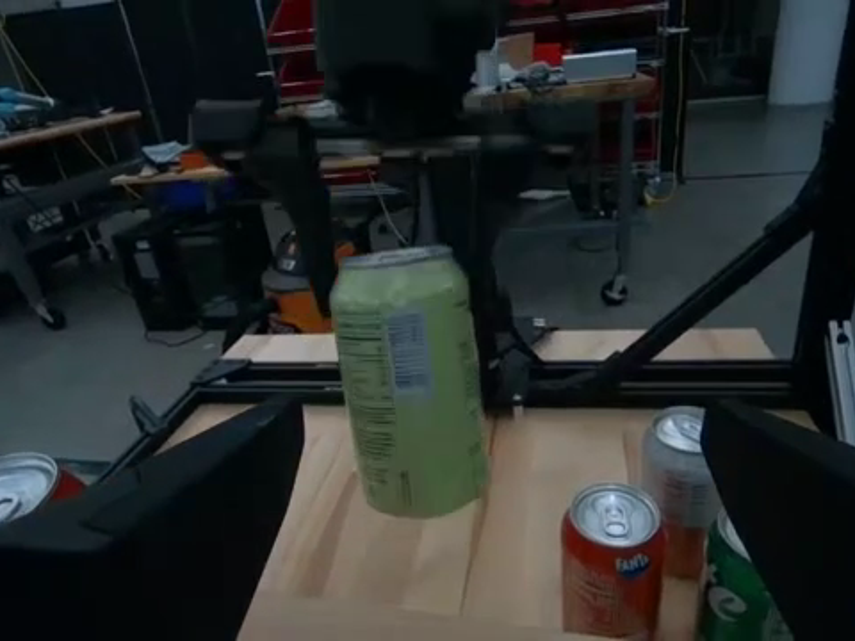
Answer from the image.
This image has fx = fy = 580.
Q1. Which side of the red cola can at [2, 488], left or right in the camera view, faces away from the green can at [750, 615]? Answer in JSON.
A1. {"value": "left"}

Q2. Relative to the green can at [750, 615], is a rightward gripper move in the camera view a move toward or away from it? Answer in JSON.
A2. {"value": "toward"}

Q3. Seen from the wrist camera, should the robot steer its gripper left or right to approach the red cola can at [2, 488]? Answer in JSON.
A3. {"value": "left"}

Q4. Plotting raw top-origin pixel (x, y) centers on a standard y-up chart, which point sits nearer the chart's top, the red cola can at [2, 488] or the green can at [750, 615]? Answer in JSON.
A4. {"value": "the green can"}

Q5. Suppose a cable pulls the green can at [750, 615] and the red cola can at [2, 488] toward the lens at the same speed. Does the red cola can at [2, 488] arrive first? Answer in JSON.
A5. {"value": "yes"}

